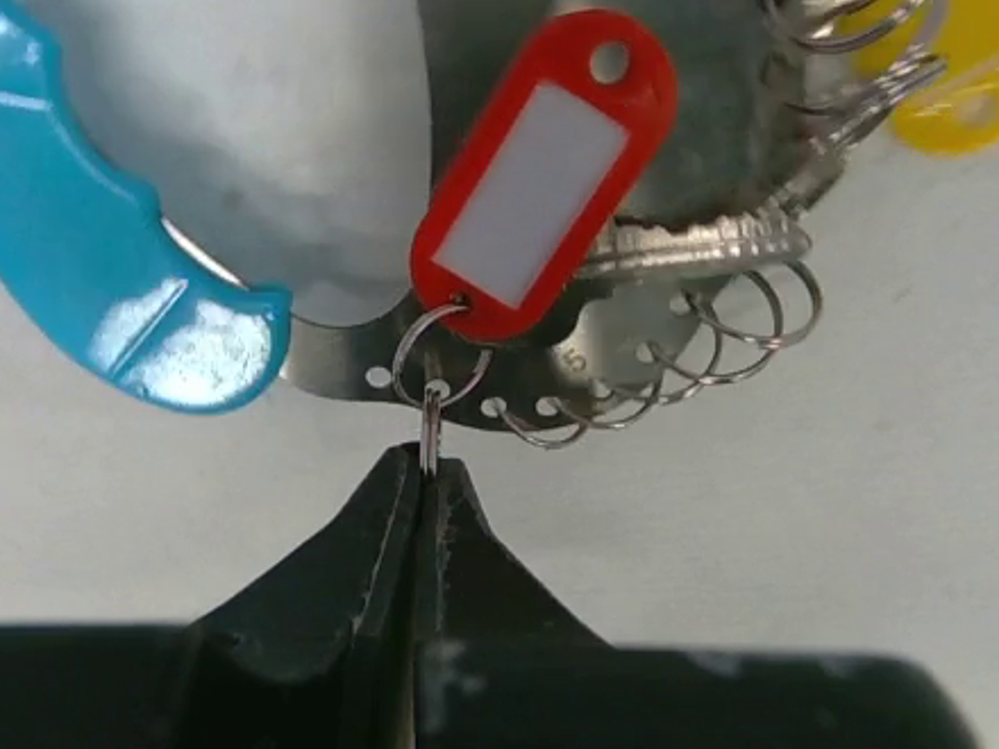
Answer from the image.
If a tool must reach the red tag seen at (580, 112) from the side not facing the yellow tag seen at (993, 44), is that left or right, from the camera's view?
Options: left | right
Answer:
left
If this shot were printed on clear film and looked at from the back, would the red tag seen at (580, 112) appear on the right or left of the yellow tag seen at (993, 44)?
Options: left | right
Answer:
right
